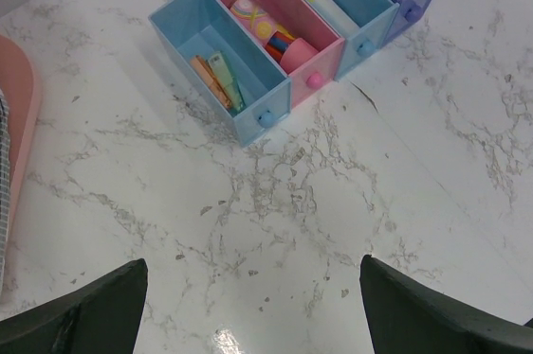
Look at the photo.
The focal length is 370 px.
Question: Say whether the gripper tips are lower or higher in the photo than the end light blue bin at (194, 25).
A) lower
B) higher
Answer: A) lower

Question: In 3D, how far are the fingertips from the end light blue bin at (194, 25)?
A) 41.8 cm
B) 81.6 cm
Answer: A) 41.8 cm

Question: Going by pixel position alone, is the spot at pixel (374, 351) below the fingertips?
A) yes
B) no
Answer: A) yes

